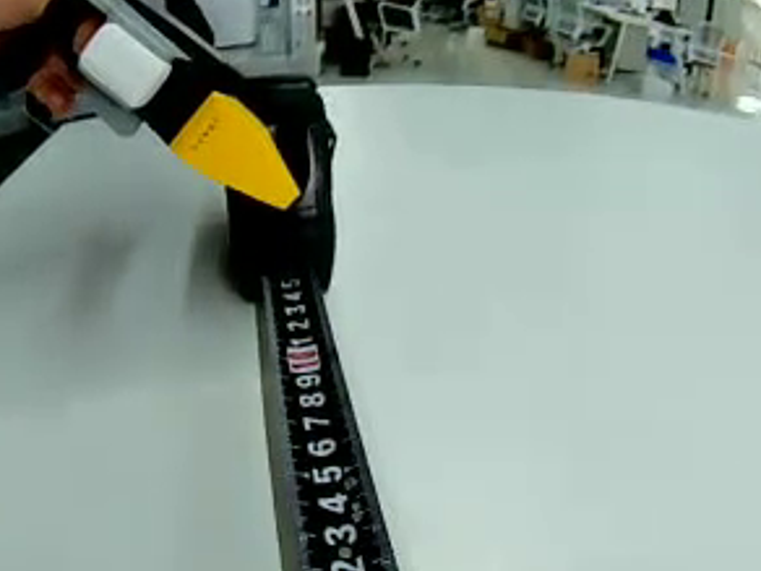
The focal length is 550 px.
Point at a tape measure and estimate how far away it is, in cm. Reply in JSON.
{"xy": [321, 475], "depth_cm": 14.6}
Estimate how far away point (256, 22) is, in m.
1.031
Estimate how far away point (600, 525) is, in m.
0.150
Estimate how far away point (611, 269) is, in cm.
26.5
